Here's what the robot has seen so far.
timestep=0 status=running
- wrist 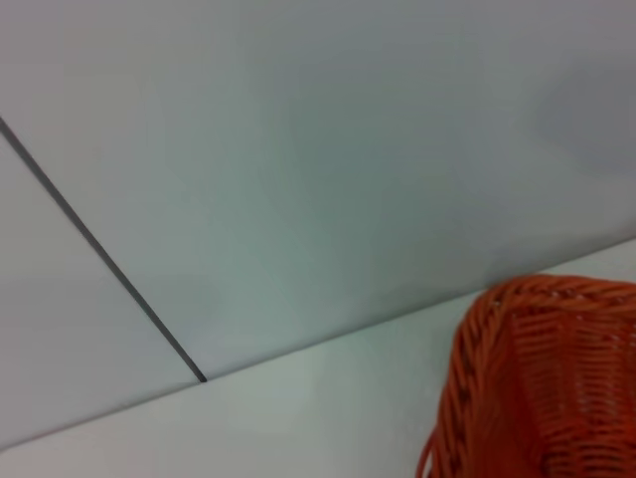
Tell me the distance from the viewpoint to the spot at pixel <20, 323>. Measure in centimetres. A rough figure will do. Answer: Roughly 33 centimetres
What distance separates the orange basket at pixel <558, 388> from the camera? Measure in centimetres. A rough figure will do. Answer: Roughly 33 centimetres
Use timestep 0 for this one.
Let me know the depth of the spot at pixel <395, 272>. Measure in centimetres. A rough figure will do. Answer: Roughly 37 centimetres
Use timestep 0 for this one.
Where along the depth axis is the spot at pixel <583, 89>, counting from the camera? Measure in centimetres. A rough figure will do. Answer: Roughly 29 centimetres
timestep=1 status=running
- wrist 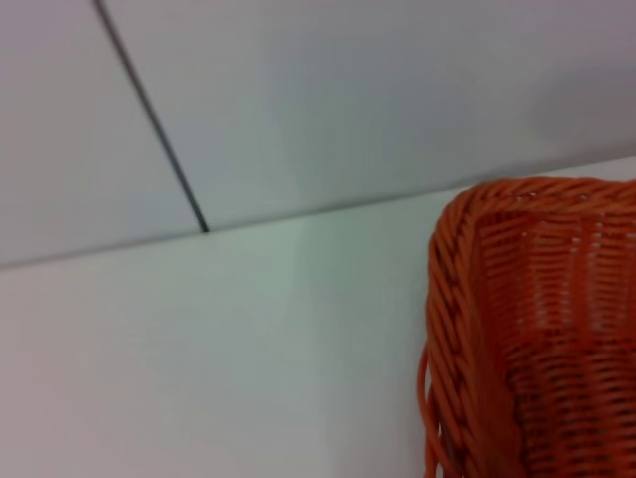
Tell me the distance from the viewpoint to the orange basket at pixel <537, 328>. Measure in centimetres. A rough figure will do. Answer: Roughly 32 centimetres
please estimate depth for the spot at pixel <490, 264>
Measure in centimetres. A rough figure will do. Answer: Roughly 32 centimetres
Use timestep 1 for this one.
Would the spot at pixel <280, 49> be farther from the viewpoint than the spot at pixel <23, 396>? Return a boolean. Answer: False
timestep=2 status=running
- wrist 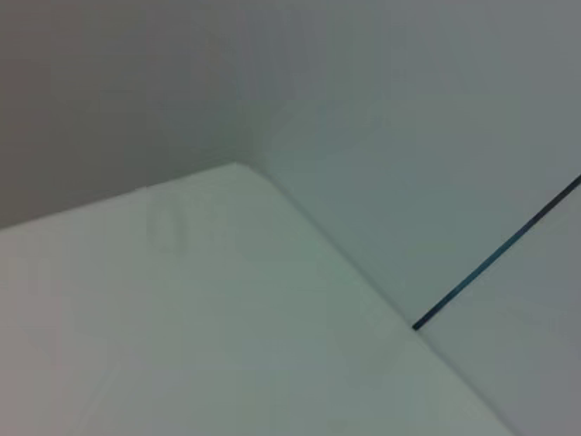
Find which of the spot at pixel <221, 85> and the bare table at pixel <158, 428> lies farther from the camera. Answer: The spot at pixel <221, 85>
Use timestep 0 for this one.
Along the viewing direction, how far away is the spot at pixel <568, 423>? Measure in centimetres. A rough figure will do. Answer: Roughly 32 centimetres
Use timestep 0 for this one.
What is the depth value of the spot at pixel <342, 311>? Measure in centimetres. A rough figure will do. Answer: Roughly 39 centimetres
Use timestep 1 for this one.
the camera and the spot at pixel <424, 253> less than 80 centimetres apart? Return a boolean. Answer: True
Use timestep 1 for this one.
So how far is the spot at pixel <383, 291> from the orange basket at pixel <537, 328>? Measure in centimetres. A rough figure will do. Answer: Roughly 8 centimetres
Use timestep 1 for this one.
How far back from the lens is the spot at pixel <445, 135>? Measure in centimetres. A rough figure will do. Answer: Roughly 35 centimetres
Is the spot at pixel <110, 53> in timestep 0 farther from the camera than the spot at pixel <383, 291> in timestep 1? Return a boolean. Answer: False
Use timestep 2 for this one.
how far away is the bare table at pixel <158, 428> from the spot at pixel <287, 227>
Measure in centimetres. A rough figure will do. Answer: Roughly 23 centimetres
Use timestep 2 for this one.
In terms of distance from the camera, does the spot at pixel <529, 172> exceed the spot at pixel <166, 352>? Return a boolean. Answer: True
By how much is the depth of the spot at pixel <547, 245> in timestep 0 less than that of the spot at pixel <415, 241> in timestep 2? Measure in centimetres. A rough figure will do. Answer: 17 centimetres
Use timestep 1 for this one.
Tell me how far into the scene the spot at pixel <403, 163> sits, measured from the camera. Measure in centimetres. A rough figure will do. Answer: Roughly 36 centimetres
